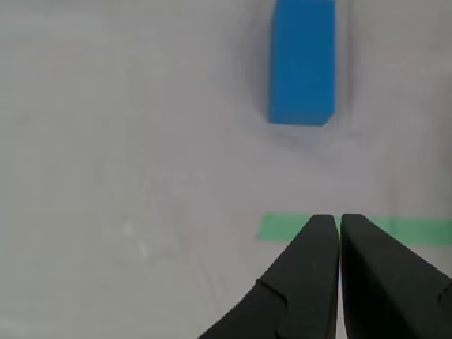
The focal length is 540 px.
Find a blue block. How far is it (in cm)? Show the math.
Position in the image: (302, 89)
Edges: (269, 59), (335, 61)
Size in the image = sqrt((335 - 269)^2 + (61 - 59)^2) = 66 px
Physical size: about 4.3 cm
Distance = focal length * physical size / size in the image = 540 * 4.3 / 66 = 35.2 cm
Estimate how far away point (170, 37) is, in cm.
37.2
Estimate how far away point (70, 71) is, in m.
0.359
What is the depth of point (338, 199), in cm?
36.2
